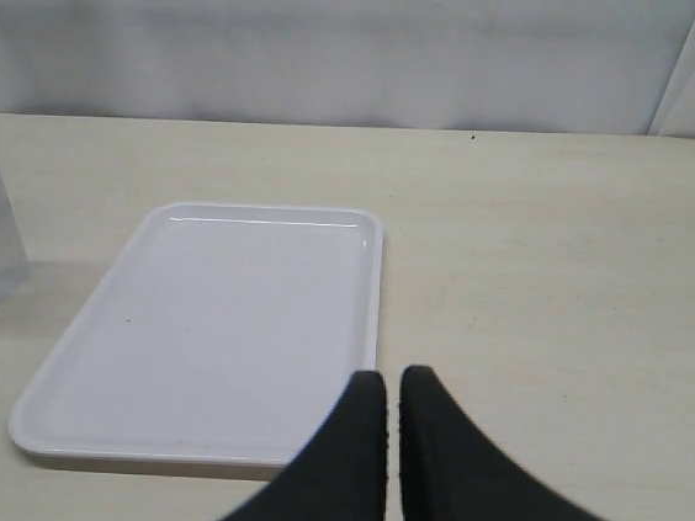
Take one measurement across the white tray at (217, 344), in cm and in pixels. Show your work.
Actual size ≈ 20.2 cm
Opposite edges: (69, 327), (375, 341)
Apparent size = √((375 - 69)² + (341 - 327)²) = 306 px
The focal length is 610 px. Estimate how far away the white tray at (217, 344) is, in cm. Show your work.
Distance from the camera = focal length · actual size / apparent size = 610 · 20.2 / 306 = 40.3 cm
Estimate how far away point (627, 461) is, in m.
0.343
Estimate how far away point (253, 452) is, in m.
0.332
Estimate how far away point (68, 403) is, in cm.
35.9
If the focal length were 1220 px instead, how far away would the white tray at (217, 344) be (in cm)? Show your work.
Distance from the camera = focal length · actual size / apparent size = 1220 · 20.2 / 306 = 80.5 cm
